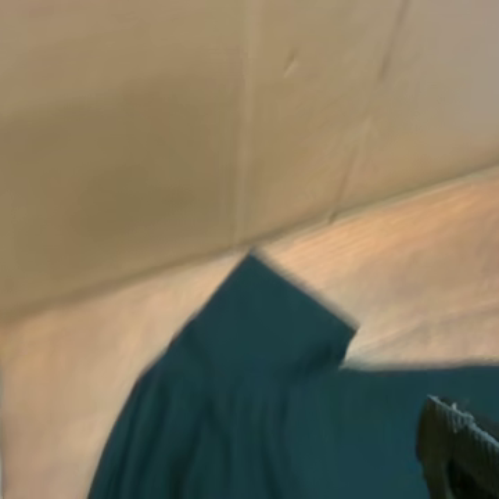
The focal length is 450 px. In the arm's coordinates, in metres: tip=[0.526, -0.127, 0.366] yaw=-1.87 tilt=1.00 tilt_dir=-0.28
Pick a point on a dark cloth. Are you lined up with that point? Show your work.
Dark cloth: pixel (252, 423)
Where the gripper would land if it went straight down: (211, 496)
Error right in the picture ≈ 0.041 m
Error up in the picture ≈ 0.064 m
Picture right, in the arm's axes = (cos(yaw), sin(yaw)) = (cos(-1.87), sin(-1.87)) = (-0.295, -0.956)
Picture up, in the arm's axes = (-sin(yaw), cos(yaw)) = (0.956, -0.295)
Move = error right × picture right + error up × picture up = 0.041 × (-0.295, -0.956) + 0.064 × (0.956, -0.295) = (0.049, -0.058) m
Target = tip + move = (0.526, -0.127) + (0.049, -0.058) = (0.575, -0.185) m
Distance to move = √(0.049² + (-0.058)²) = 0.076 m
Lined up (within 0.02 m)? 0.076 ≥ 0.02, so no
